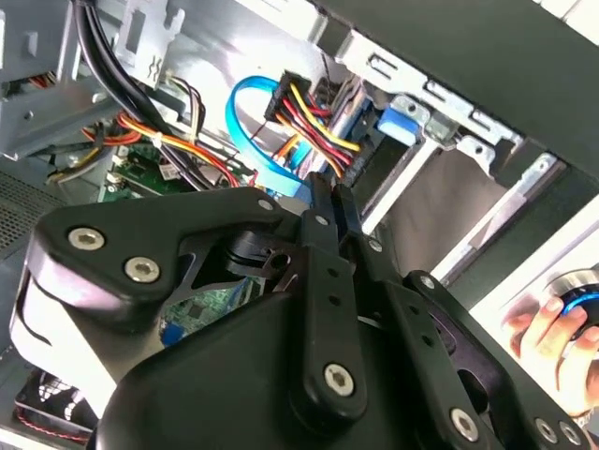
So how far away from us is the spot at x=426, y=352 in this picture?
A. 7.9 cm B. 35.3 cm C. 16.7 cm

A

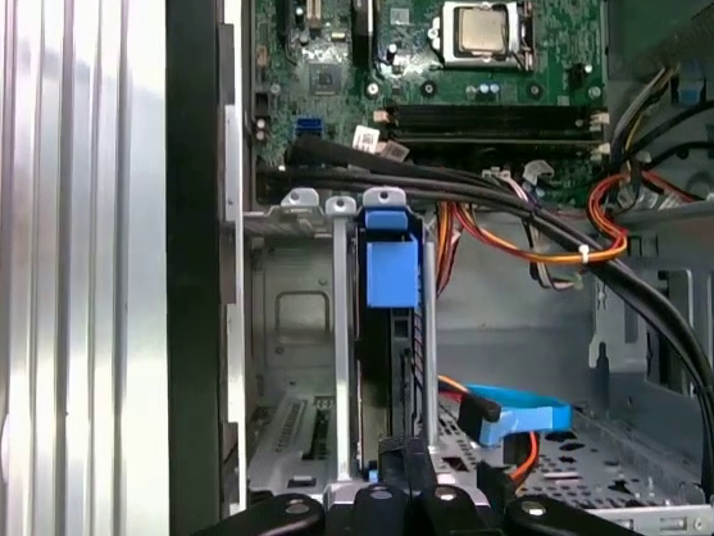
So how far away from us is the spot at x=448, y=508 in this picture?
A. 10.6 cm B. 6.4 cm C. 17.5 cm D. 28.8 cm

A

